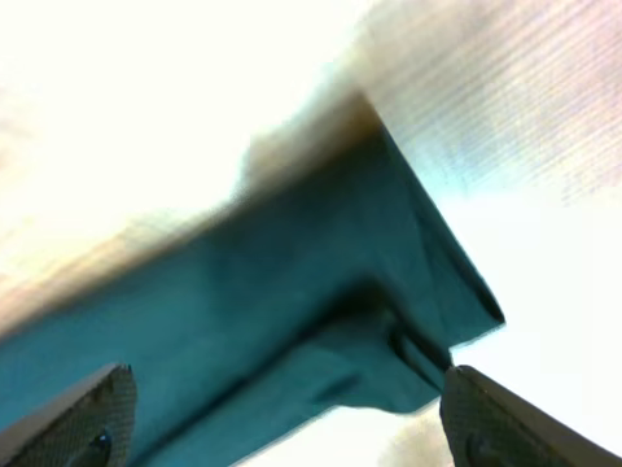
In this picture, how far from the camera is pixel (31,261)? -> approximately 0.205 m
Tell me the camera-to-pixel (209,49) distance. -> approximately 0.161 m
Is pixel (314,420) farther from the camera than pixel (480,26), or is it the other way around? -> pixel (314,420)
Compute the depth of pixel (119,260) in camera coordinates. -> approximately 0.203 m
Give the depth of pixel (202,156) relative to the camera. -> approximately 0.180 m
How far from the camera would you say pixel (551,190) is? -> approximately 0.183 m
